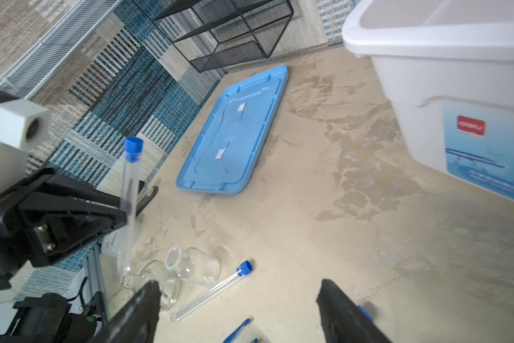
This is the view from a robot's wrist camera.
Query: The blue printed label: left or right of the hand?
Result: Right
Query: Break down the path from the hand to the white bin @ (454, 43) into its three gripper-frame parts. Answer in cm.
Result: Right: 10.8 cm, then up: 9.4 cm, then forward: 5.8 cm
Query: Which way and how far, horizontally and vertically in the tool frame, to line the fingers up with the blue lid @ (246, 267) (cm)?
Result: Right: 1.2 cm, then down: 16.1 cm
